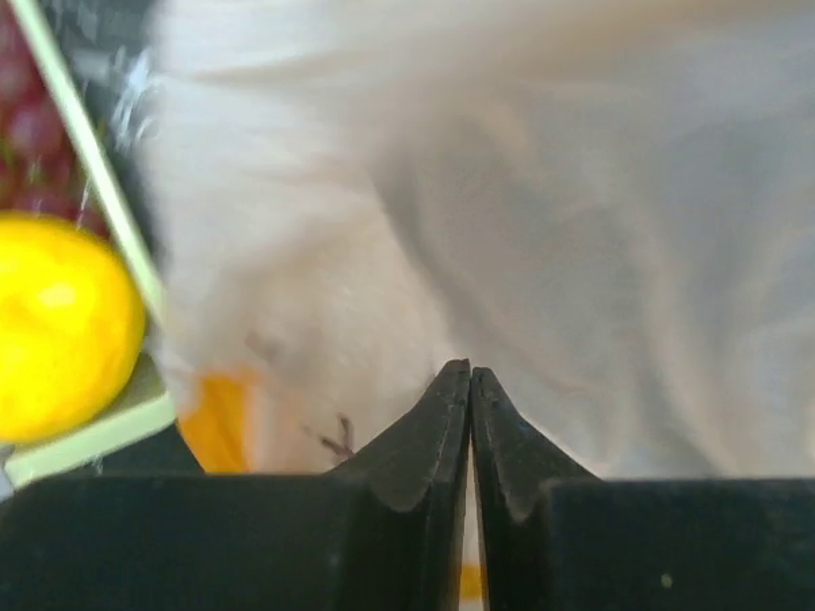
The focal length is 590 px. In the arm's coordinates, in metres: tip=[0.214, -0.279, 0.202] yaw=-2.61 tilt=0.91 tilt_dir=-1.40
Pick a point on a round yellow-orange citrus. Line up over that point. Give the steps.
Round yellow-orange citrus: at (15, 325)
Spot straight below the gripper: (331, 328)
Gap right in the image ~ -0.114 m
Gap up in the image ~ 0.011 m
Image right, in the arm's axes = (cos(yaw), sin(yaw)) = (cos(-2.61), sin(-2.61)) = (-0.862, -0.507)
Image up, in the arm's axes = (-sin(yaw), cos(yaw)) = (0.507, -0.862)
Move = gap right * image right + gap up * image up = -0.114 * (-0.862, -0.507) + 0.011 * (0.507, -0.862) = (0.104, 0.048) m
New position = tip + move = (0.214, -0.279) + (0.104, 0.048) = (0.318, -0.231) m
Distance to move = sqrt(0.104**2 + 0.048**2) = 0.115 m
Lined up already (within 0.02 m)? 0.115 >= 0.02, so no
